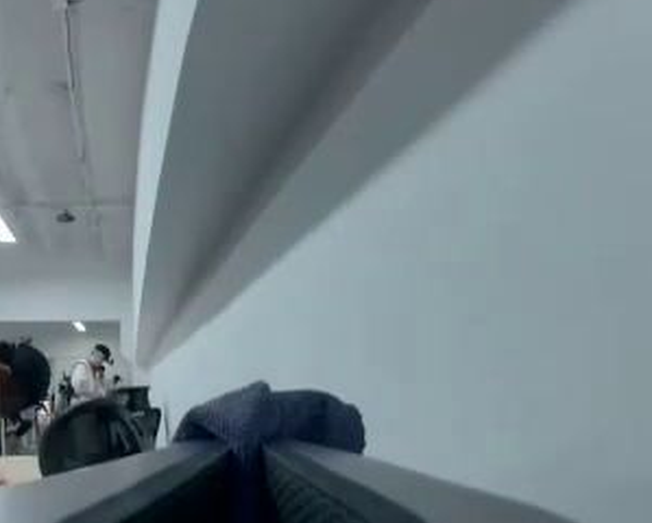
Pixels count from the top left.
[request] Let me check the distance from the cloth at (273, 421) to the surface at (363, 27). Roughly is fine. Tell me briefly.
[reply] Best guess: 35 cm.
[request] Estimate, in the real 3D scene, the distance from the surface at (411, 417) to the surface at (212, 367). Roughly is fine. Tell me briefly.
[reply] About 65 cm, straight-line.
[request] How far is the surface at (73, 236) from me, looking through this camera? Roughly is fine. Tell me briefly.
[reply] 313 cm.
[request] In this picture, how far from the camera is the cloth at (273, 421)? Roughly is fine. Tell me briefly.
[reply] 10 cm.
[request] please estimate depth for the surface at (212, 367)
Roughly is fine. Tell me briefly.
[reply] 78 cm, roughly.
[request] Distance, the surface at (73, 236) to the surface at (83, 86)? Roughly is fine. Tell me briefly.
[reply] My estimate is 227 cm.
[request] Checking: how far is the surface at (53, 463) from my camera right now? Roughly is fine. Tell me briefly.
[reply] It's roughly 44 cm from the lens.
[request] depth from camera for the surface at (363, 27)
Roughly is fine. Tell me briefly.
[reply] About 30 cm.
